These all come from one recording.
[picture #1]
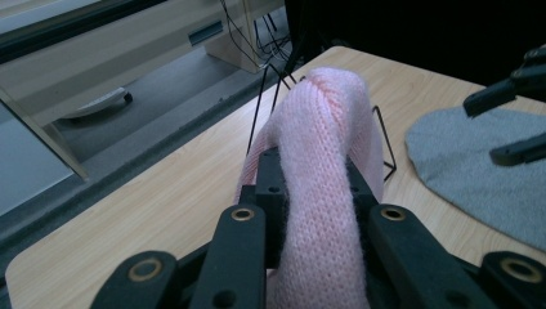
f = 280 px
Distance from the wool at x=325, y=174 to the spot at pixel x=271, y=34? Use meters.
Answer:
2.30
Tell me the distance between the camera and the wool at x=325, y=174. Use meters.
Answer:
0.08
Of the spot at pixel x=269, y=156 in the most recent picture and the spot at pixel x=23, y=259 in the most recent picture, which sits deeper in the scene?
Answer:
spot at pixel x=23, y=259 in the most recent picture
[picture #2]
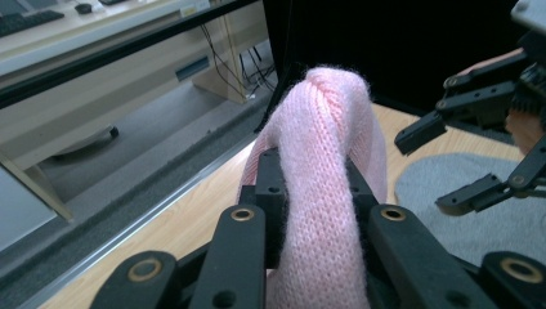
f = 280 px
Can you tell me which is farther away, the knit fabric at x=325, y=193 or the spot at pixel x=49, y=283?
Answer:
spot at pixel x=49, y=283
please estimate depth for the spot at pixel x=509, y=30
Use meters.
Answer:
0.93
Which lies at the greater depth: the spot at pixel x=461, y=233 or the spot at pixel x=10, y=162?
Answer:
spot at pixel x=10, y=162
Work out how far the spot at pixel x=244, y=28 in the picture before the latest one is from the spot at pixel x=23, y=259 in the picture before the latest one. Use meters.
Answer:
1.54
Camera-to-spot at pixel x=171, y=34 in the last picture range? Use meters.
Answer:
1.01
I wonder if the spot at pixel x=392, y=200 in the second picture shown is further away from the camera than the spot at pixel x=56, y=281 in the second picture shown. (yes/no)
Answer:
no
